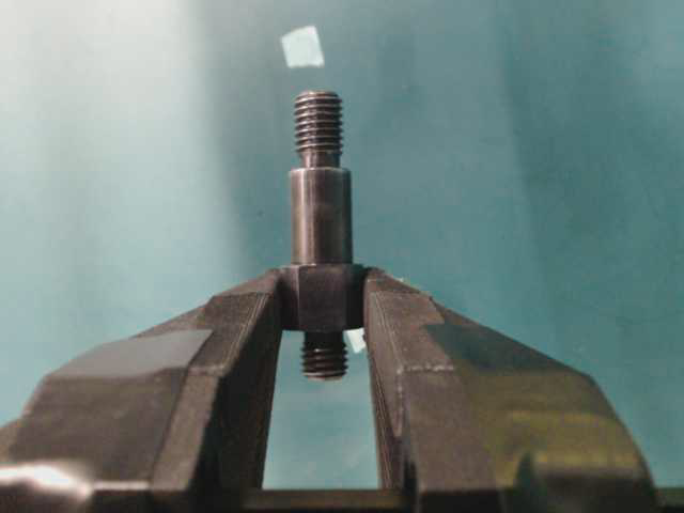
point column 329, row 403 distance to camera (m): 0.205
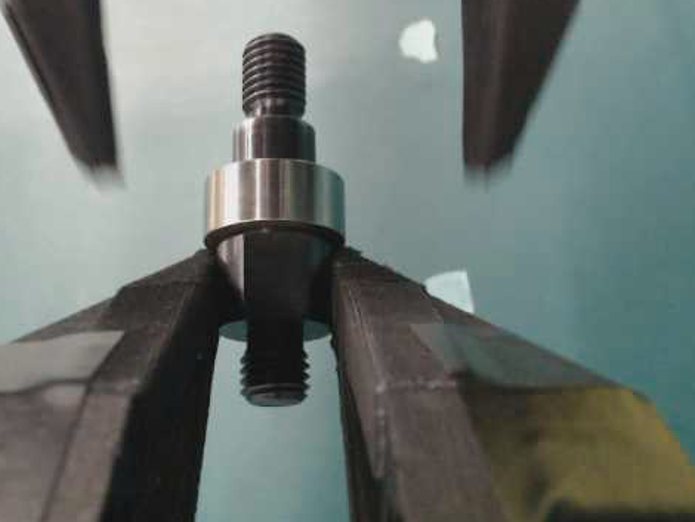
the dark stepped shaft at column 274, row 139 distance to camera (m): 0.156
